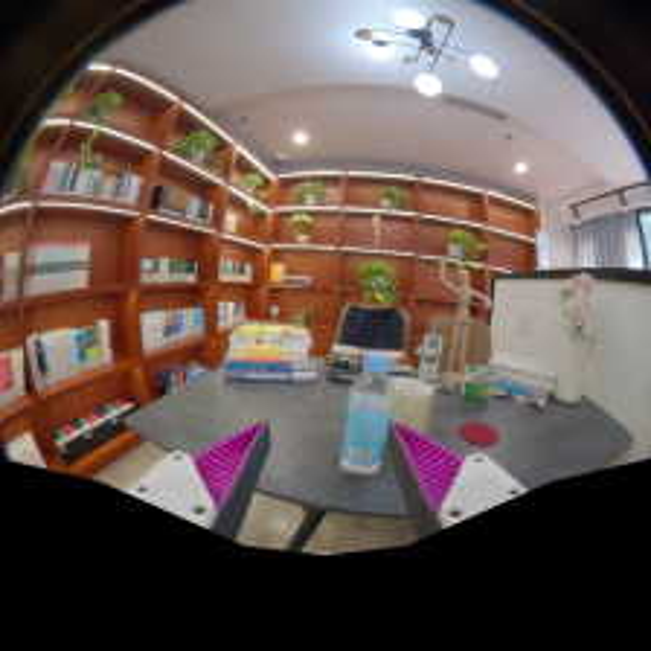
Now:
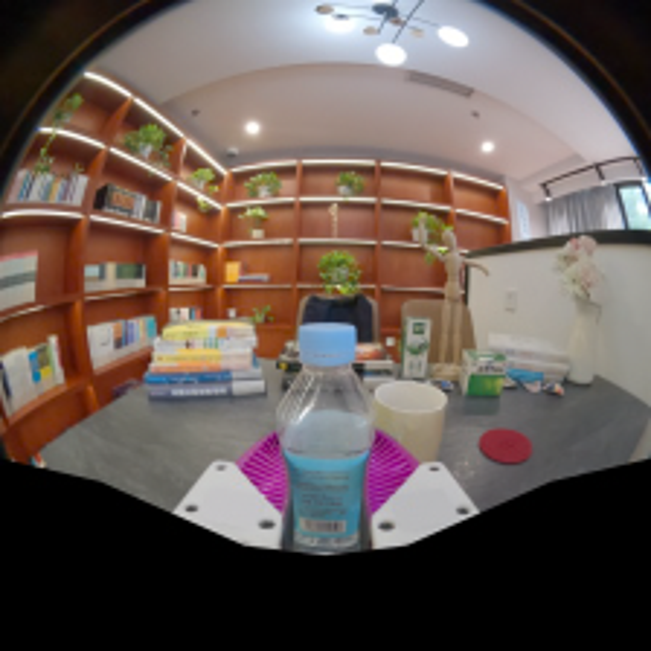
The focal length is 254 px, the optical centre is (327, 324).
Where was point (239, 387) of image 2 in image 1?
[298, 376]
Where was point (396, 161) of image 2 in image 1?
[436, 178]
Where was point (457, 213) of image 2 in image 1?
[491, 231]
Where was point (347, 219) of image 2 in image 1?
[388, 230]
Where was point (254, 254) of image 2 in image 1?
[298, 257]
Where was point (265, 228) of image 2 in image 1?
[311, 233]
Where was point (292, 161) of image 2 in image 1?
[337, 171]
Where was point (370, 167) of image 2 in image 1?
[411, 182]
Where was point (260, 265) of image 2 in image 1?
[303, 268]
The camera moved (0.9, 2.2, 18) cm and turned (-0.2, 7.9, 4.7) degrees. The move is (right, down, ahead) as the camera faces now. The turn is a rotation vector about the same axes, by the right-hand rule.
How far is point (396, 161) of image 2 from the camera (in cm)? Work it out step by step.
Match in image 1: (436, 178)
Lens distortion: too large to triangulate
Estimated depth ≈ 225.0 cm
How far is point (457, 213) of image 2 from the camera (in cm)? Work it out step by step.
Match in image 1: (491, 231)
Lens distortion: too large to triangulate
Estimated depth ≈ 233.3 cm
